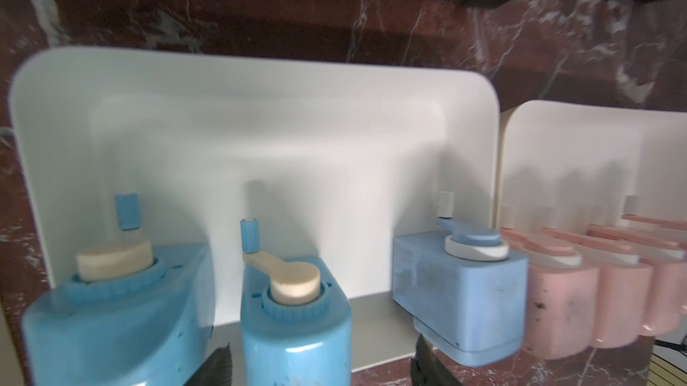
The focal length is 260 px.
Q: Which ways, and how much each, should the gripper shift so its fingertips land on the white tray at <322, 149>? Use a full sentence.
A: Reaching the white tray at <322, 149> means the fingers travel 0.001 m right, 0.042 m up and 0.126 m forward.
Q: Does aligning the hand with the light blue sharpener at <297, 339> involve moving right?
A: No
Q: How far should the end effector advance along its axis to be level with the light blue sharpener at <297, 339>? Use a full sentence.
A: The along-axis distance from the fingertips to the light blue sharpener at <297, 339> works out to 0.014 m.
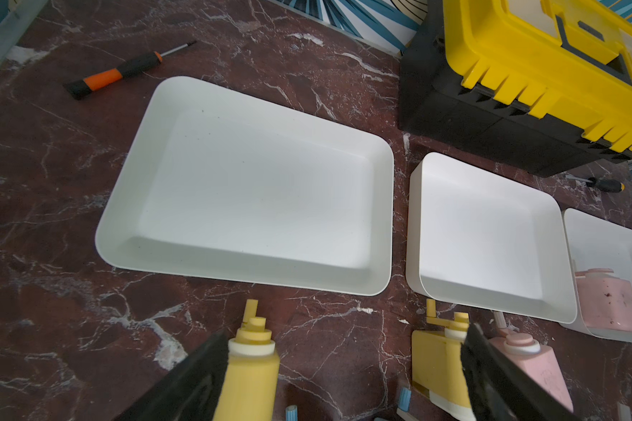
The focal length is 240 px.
Q: Which ways, and how much each, should the gripper shift so its fingertips land on the screwdriver at <134, 66>? Use a full sentence.
A: Reaching the screwdriver at <134, 66> means the fingers travel 0.234 m left, 0.097 m up and 0.245 m forward.
Q: Does aligning the hand with the toolbox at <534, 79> involve moving right?
A: Yes
Q: How far should the end effector advance along its axis to be level with the toolbox? Use a full sentence.
A: The along-axis distance from the fingertips to the toolbox works out to 0.228 m.
